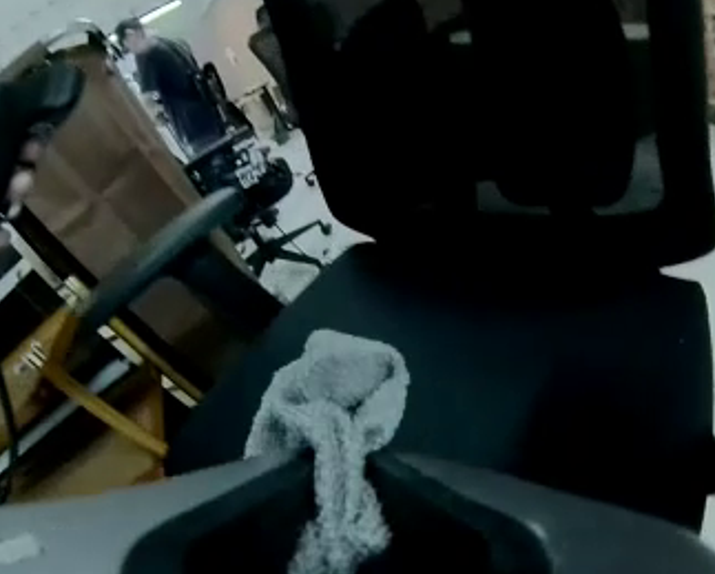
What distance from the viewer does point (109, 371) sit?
2.089 feet

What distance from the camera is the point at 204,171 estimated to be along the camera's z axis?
1.091m

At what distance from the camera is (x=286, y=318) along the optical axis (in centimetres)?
45.7

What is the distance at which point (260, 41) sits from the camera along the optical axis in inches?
66.79

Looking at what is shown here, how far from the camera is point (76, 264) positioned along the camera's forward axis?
559mm

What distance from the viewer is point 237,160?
1.163m

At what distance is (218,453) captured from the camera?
339 millimetres

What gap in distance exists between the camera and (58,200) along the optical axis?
53.2 centimetres

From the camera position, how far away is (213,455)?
1.114ft
